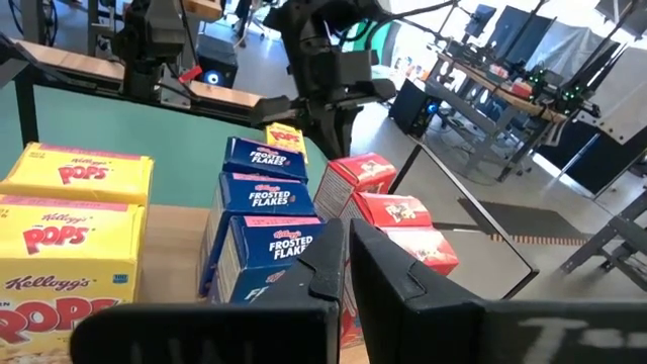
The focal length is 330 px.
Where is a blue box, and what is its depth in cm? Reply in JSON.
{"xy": [253, 158], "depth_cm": 27.5}
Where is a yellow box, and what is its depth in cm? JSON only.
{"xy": [71, 274], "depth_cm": 15.8}
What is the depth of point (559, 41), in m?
3.998
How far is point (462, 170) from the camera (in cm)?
308.8
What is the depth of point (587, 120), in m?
3.783
